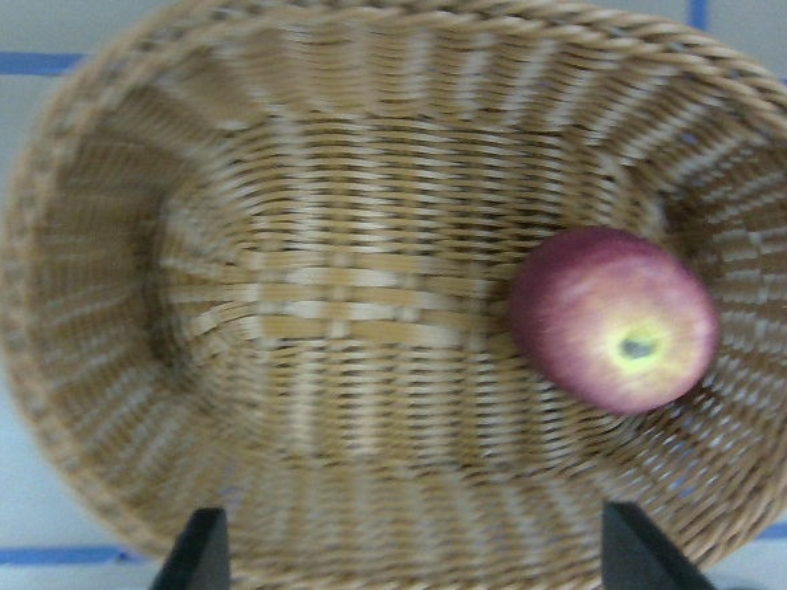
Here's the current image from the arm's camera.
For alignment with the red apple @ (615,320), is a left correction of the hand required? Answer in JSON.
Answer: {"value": false}
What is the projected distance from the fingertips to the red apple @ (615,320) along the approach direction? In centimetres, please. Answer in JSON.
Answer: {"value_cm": 8.1}
